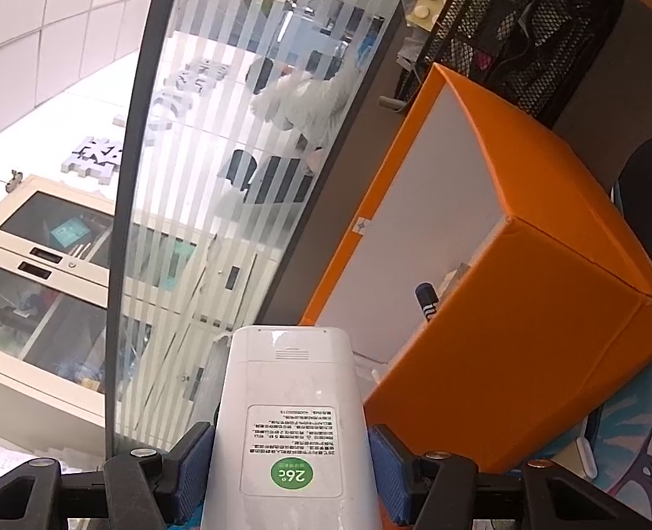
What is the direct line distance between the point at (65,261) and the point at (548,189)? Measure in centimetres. 142.6 centimetres
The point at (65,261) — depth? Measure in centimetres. 128.6 centimetres
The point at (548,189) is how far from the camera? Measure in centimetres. 17.2 centimetres
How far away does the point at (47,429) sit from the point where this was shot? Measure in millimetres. 1023 millimetres
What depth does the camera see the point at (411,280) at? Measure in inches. 15.5 inches
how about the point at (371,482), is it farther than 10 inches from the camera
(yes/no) no
